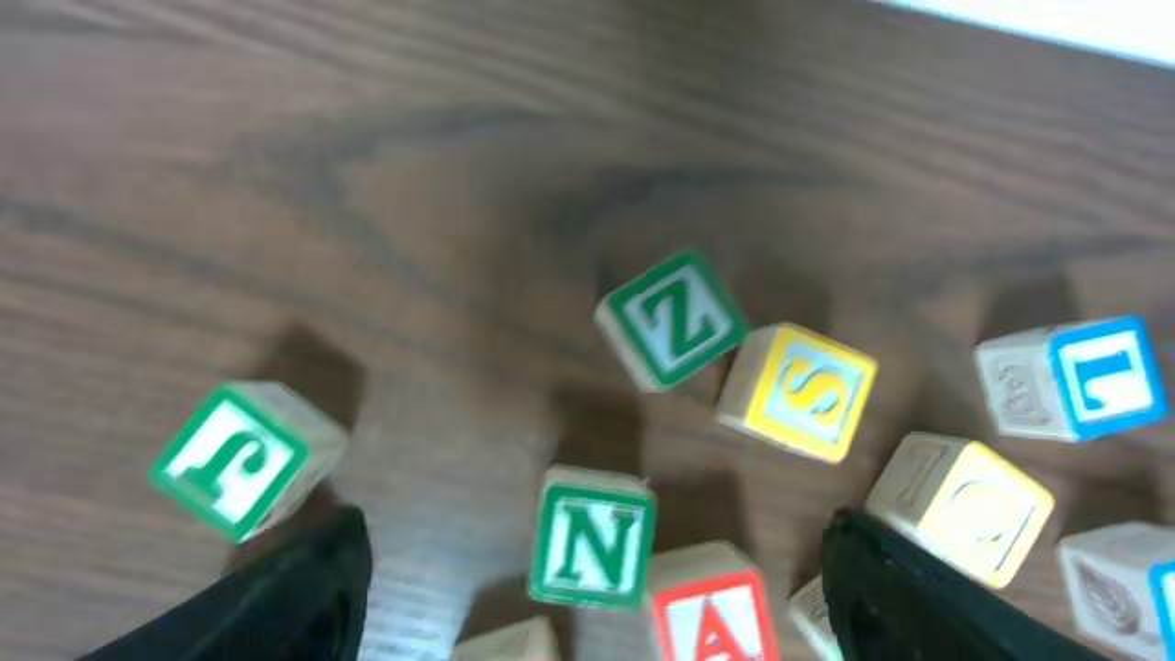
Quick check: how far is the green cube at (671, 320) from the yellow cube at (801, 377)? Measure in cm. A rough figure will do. about 4 cm
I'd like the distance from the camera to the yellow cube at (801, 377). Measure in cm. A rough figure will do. about 16 cm
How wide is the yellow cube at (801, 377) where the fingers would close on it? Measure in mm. about 37 mm
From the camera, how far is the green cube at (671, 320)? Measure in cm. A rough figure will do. about 16 cm
